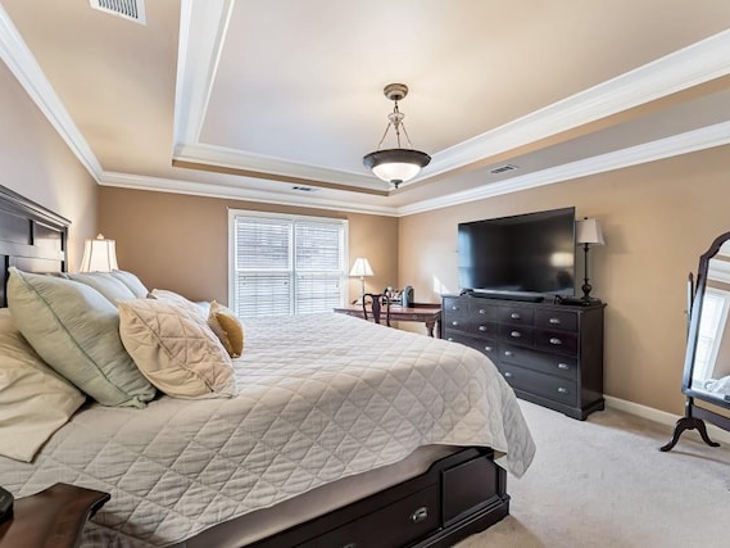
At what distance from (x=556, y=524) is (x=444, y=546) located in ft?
2.09

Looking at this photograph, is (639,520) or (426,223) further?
(426,223)

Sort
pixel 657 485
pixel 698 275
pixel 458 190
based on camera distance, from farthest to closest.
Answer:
pixel 458 190, pixel 698 275, pixel 657 485

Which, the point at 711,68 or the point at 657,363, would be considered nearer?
the point at 711,68

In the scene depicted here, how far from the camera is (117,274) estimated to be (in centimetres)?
242

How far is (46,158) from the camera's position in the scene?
2.49 metres

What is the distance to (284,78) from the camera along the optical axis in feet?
8.01

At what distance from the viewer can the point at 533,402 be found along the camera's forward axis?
3.43 m

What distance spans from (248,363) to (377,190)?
3.70 m

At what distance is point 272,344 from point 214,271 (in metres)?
2.84

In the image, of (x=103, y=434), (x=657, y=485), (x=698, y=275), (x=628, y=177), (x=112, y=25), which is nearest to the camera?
(x=103, y=434)

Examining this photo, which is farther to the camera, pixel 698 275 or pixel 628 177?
pixel 628 177

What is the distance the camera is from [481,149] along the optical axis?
11.4ft

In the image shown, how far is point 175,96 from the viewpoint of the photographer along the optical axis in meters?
2.37

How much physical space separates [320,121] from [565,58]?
73.1 inches

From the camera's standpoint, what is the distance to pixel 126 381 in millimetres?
1296

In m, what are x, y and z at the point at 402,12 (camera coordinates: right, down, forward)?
(0.19, -1.31, 1.79)

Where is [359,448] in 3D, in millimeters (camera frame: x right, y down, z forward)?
(-17, 706, 1464)

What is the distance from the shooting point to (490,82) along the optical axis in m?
2.38

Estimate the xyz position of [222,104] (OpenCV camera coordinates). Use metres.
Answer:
(-1.07, -1.28, 2.79)

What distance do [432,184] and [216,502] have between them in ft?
12.6

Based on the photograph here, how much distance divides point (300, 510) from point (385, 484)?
37cm

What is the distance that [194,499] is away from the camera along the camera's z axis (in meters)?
1.18
